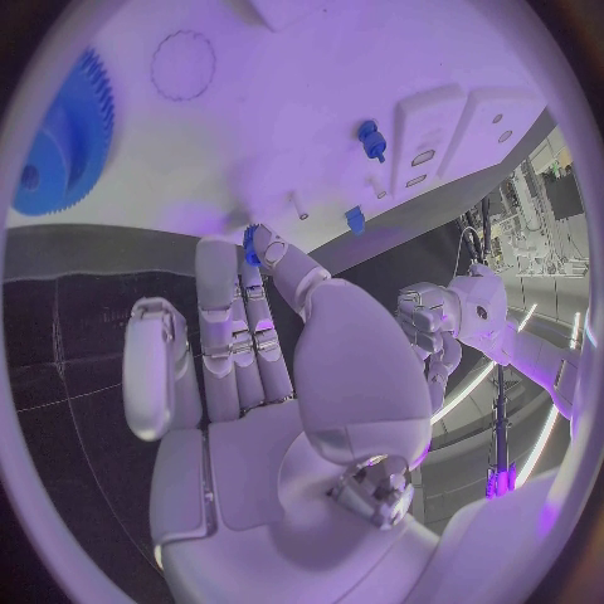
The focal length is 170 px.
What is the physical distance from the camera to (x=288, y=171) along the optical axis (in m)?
0.10

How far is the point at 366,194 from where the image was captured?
0.517 ft

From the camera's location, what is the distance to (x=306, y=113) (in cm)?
6.4

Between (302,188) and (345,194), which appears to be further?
(345,194)

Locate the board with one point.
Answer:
(252,102)

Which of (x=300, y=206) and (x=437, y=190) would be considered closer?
(x=300, y=206)

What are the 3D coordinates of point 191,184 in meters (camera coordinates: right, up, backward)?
(-0.059, 0.053, -0.077)

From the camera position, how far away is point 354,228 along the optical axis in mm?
181

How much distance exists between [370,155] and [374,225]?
0.20 m

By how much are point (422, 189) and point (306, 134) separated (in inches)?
7.20

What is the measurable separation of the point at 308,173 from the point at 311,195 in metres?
0.03

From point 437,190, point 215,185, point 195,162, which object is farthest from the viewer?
point 437,190

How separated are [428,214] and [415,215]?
0.05 metres

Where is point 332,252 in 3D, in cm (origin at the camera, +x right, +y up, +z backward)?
(7.6, 8.1, -33.8)

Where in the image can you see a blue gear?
(61, 135)

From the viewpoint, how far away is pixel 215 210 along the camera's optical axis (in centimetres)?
10.7

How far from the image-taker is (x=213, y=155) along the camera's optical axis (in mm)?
67

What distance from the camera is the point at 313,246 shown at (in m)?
0.26

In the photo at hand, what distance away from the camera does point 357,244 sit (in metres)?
0.35
